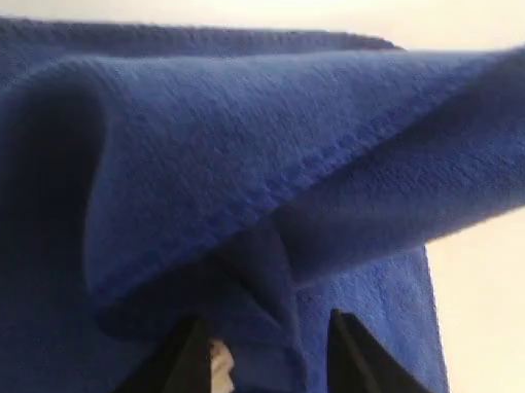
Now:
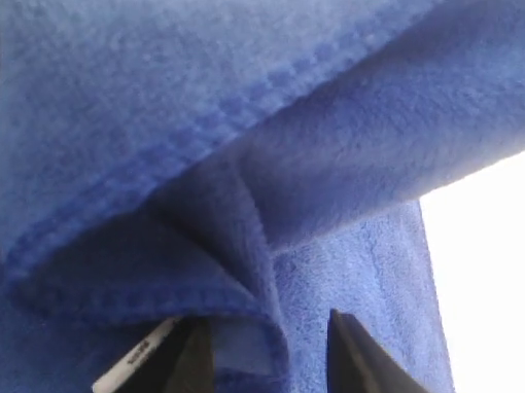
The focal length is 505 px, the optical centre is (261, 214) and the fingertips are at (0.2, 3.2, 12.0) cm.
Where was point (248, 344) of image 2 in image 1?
[271, 364]
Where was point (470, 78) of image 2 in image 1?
[464, 156]
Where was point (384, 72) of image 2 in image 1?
[394, 150]
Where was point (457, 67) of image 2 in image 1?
[454, 146]
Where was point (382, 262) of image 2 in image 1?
[388, 295]
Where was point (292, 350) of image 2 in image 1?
[308, 372]
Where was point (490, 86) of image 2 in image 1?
[480, 162]
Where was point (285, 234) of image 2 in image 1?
[307, 272]
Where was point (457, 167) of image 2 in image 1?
[454, 223]
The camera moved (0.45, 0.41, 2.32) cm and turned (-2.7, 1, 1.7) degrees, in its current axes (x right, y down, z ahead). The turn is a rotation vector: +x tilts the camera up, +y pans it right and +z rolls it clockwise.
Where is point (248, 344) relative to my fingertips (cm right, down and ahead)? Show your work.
In image 1: (271, 364)
Lens distortion: small
Corrected for the turn = (271, 364) rotated by (2.7, -1, -1.7) degrees = (266, 338)
Parallax in x = 266 - 248 = 18 px
Pixels from centre = 266 - 261 = 5 px
Depth = (focal length × move right - pixels from centre × move ahead) / parallax = (505 × 0.45 - 5 × 2.32) / 18 = (227.25 - 11.6) / 18 = 215.65 / 18 = 12.0 cm
Right of the camera = (x - centre x) × depth / focal length = (248 - 261) × 12.0 / 505 = -0.3 cm
Down from the camera = (y - centre y) × depth / focal length = (344 - 214) × 12.0 / 505 = 3.1 cm
From the fingertips = (right, down, depth) - fingertips = (-0.3, 3.1, 12.0) - (0.2, 3.2, 12.0) = (-0.5, -0.1, 0.0) cm
Between the fingers? yes
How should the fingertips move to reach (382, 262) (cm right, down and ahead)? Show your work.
In image 1: (388, 295)
Lens distortion: small
Corrected for the turn = (388, 295) rotated by (2.7, -1, -1.7) degrees = (380, 267)
Parallax in y = 267 - 262 = 5 px, too small to triangulate
Estimated depth ≈ 17.8 cm
Right of the camera = (x - centre x) × depth / focal length = (382 - 261) × 17.8 / 505 = 4.3 cm
Down from the camera = (y - centre y) × depth / focal length = (262 - 214) × 17.8 / 505 = 1.7 cm
From the fingertips = (right, down, depth) - fingertips = (4.3, 1.7, 17.8) - (0.2, 3.2, 12.0) = (4.1, -1.5, 5.8) cm
Between the fingers? no
